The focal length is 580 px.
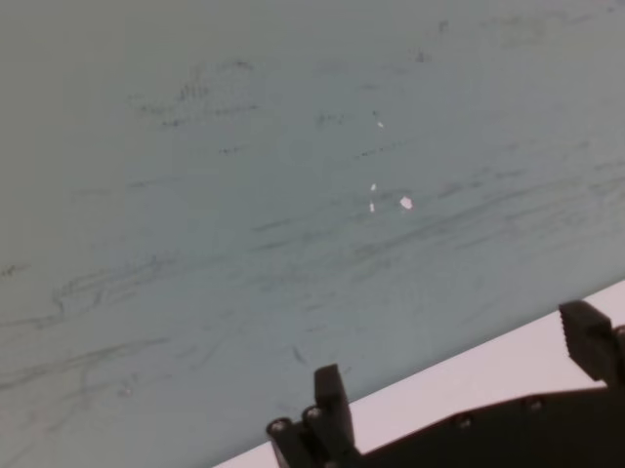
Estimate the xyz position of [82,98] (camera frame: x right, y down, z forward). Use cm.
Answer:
(-13.2, -8.1, 33.0)

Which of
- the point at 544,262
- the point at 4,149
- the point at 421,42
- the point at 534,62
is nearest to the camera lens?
the point at 4,149

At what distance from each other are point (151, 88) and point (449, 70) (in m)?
0.20

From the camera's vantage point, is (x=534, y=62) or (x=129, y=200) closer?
(x=129, y=200)

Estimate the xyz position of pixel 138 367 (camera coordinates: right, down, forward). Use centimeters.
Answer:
(-11.2, 7.5, 36.4)

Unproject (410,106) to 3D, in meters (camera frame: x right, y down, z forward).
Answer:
(0.062, -0.095, 0.402)

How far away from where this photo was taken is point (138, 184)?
13.67 inches

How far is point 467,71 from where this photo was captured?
0.41 meters

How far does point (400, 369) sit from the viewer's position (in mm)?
432

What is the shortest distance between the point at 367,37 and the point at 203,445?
0.29m

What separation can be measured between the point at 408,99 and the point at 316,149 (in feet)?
0.24

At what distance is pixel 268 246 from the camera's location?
38.1cm

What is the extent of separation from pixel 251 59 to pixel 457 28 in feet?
0.49

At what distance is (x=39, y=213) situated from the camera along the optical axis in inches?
13.03

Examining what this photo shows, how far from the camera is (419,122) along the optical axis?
0.41 m

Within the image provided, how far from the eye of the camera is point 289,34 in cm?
36.5

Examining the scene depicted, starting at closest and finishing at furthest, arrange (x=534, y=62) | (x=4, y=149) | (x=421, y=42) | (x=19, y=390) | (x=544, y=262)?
1. (x=4, y=149)
2. (x=19, y=390)
3. (x=421, y=42)
4. (x=534, y=62)
5. (x=544, y=262)

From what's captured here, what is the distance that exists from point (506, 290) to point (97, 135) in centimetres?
31.1

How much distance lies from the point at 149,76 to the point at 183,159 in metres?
0.05

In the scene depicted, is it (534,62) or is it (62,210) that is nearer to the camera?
(62,210)

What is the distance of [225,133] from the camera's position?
1.183ft

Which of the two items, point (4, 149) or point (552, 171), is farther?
point (552, 171)

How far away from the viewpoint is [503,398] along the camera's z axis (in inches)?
14.78
